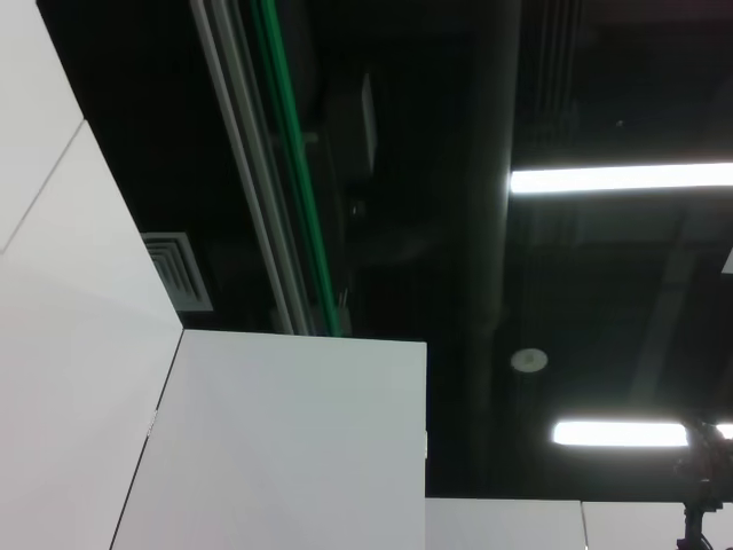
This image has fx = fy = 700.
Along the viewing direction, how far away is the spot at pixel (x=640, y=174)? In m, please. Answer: 2.762 m
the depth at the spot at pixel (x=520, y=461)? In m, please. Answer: 4.262 m
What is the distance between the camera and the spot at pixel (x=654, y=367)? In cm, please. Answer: 376.0 cm
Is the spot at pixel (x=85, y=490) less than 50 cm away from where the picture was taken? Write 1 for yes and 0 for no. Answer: 0
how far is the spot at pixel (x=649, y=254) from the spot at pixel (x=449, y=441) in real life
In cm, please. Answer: 159.2 cm
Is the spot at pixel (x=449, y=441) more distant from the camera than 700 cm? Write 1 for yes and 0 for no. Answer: 0
